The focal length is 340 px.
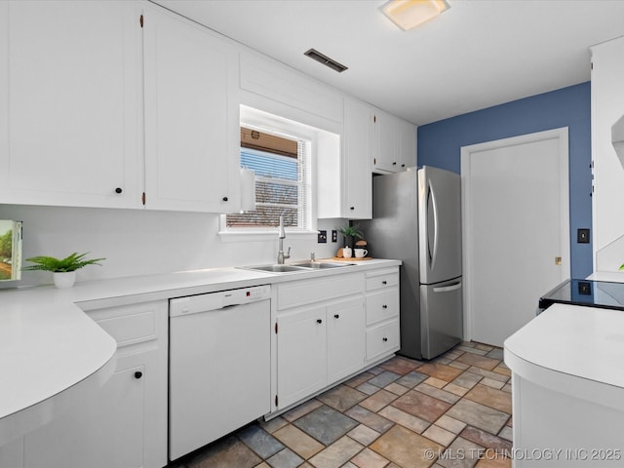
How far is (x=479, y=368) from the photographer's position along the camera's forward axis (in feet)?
9.46

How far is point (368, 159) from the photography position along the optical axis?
3.31 metres

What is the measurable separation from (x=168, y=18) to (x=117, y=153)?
85 centimetres

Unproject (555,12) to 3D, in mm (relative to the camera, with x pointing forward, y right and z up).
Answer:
(1977, 1420, 1294)

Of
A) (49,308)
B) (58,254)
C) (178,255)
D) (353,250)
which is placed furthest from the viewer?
(353,250)

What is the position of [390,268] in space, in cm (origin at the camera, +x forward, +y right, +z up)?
(305, 71, -31)

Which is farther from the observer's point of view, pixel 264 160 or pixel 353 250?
pixel 353 250

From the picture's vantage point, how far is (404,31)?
2.16 meters

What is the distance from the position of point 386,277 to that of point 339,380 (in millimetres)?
969

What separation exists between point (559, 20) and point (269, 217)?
7.65 ft

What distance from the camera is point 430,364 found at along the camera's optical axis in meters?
2.98

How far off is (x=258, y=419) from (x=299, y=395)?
30 centimetres

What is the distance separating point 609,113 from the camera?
225 cm

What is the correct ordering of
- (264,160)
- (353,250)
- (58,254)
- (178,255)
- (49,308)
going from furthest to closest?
(353,250)
(264,160)
(178,255)
(58,254)
(49,308)

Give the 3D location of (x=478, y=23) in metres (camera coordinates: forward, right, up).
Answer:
(2.09, 1.02, 1.30)

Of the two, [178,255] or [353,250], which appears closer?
[178,255]

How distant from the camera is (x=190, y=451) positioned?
1.66 metres

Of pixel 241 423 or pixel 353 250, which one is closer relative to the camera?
pixel 241 423

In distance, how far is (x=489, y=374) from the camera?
273cm

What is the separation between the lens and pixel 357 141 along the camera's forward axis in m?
3.19

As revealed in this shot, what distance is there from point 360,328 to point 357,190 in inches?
49.5

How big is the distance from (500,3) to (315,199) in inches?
75.3

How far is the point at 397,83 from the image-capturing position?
9.50 ft
